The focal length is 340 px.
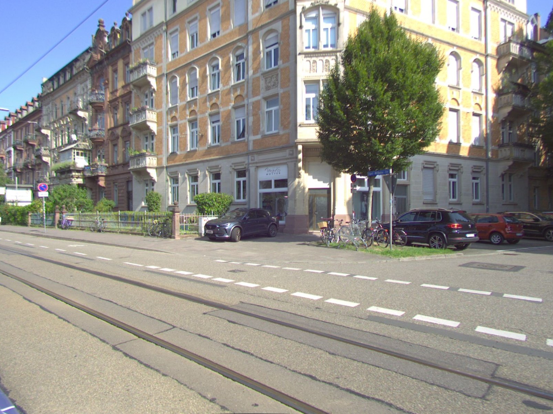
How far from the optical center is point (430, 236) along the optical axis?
14280mm

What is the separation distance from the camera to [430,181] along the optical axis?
23601 millimetres

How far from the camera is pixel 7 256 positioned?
1089 cm

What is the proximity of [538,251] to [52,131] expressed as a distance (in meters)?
51.7

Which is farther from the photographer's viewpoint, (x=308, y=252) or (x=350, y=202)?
(x=350, y=202)

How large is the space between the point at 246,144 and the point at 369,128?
11.0m

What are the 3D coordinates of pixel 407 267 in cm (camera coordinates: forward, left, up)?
(949, -349, -159)

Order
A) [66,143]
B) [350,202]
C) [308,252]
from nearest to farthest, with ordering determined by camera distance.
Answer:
1. [308,252]
2. [350,202]
3. [66,143]

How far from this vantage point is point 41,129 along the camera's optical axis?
44.2m

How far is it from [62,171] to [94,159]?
3790 mm

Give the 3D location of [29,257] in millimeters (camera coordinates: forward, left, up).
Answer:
(10910, 8191, -1624)

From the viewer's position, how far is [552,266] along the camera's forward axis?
976cm

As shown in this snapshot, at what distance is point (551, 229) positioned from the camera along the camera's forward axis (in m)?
19.4

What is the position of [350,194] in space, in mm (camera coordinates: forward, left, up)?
(16663, -3493, 606)

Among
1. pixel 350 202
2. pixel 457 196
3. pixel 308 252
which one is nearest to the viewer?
pixel 308 252

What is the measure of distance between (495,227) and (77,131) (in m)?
41.3

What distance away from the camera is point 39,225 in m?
29.9

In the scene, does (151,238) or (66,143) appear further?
(66,143)

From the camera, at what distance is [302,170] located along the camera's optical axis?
64.5 ft

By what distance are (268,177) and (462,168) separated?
13965 mm

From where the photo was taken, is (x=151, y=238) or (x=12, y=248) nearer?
(x=12, y=248)

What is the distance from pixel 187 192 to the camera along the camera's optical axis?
26.2 metres

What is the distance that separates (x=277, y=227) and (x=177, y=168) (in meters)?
12.3
